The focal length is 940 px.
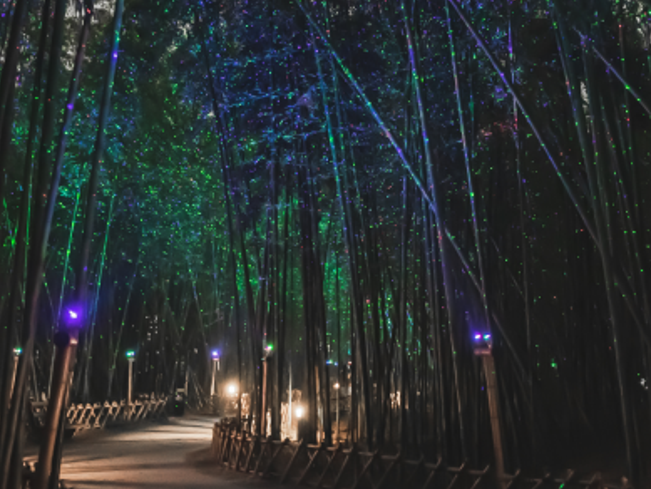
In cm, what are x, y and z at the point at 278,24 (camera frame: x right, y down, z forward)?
(-37, -178, 759)

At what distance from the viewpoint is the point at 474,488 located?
688 cm

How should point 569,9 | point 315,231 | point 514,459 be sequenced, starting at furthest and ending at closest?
1. point 315,231
2. point 514,459
3. point 569,9

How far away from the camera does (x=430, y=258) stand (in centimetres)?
746

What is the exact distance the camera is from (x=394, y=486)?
306 inches

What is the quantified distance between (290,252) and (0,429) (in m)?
6.50

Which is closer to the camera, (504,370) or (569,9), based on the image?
(569,9)

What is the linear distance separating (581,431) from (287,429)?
21.7ft

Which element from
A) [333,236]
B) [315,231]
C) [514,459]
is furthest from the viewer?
[333,236]

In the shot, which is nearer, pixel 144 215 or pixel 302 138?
pixel 302 138

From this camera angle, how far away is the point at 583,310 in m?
7.56

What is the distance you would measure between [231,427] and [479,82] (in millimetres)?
5069

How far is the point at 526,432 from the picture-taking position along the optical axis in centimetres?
757

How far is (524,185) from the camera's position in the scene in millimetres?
7516

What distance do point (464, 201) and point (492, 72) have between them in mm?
1147

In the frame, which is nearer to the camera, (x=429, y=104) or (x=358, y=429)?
(x=429, y=104)

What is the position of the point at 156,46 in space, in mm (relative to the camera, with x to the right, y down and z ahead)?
(-1732, -2067, 9913)

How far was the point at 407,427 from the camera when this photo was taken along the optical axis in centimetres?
840

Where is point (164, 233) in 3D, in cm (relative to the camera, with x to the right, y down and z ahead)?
(-244, -21, 1512)

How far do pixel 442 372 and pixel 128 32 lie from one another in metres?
4.63

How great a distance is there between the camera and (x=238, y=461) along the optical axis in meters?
10.0

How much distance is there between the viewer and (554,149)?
23.2ft

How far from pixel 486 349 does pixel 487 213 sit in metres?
1.29
